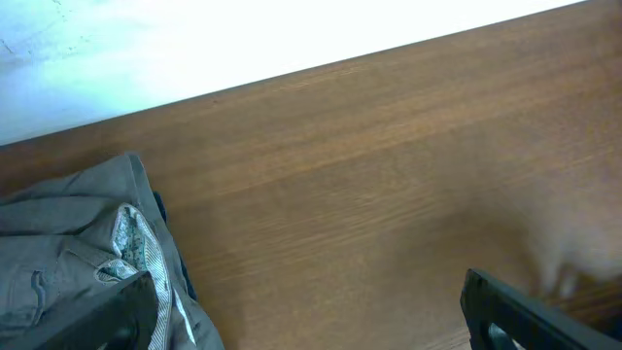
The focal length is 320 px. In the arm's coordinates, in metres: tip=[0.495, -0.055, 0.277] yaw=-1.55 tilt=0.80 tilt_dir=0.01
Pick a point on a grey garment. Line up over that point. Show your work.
Grey garment: pixel (85, 234)
Spot straight below the gripper: (308, 288)
Offset right in the image ≈ -0.212 m
Offset up in the image ≈ 0.045 m
Image right, in the arm's axes = (cos(yaw), sin(yaw)) = (cos(-1.55), sin(-1.55)) = (0.021, -1.000)
Image up, in the arm's axes = (-sin(yaw), cos(yaw)) = (1.000, 0.021)
Move = offset right × image right + offset up × image up = -0.212 × (0.021, -1.000) + 0.045 × (1.000, 0.021) = (0.041, 0.213) m
New position = tip + move = (0.495, -0.055) + (0.041, 0.213) = (0.536, 0.158) m
Length of the move = √(0.041² + 0.213²) = 0.217 m
Lined up before the move (within 0.02 m)? 0.217 ≥ 0.02, so no
